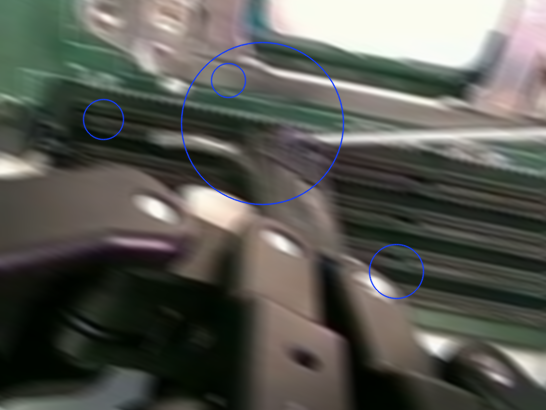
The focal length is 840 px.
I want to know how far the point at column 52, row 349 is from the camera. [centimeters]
About 10.9 centimetres
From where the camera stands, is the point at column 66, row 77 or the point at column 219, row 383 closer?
The point at column 219, row 383
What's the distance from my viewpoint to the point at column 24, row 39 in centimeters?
About 15.9 centimetres
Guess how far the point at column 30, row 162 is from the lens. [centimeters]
About 15.8 centimetres
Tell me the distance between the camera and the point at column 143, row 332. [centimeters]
About 11.2 centimetres
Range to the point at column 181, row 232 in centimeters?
About 11.1 centimetres
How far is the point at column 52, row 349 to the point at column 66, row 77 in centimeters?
About 7.1 centimetres
